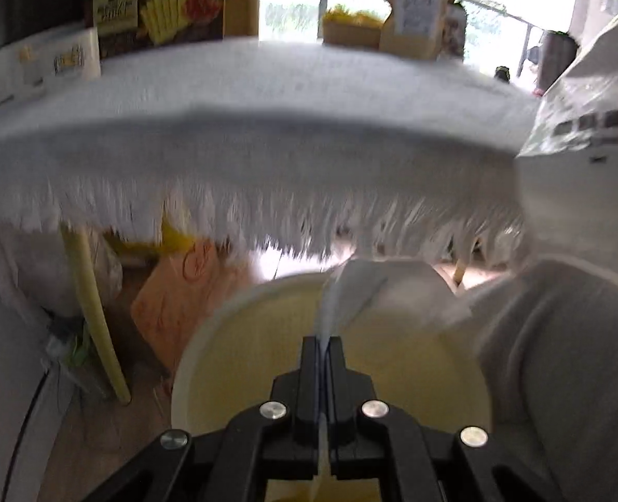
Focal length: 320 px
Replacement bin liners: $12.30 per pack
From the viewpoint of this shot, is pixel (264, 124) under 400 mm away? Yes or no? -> Yes.
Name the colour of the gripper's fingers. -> Black
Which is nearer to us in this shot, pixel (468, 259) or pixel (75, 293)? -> Pixel (468, 259).
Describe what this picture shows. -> A black gripper holds a thin, whitish piece of material over a round, pale yellow container, in front of a table draped with a fringed white cloth.
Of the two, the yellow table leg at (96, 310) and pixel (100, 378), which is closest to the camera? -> The yellow table leg at (96, 310).
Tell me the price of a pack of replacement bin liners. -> A pack of replacement bin liners costs $12.30.
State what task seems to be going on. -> Putting something in a bin
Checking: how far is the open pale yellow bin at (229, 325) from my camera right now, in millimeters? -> 239 mm.
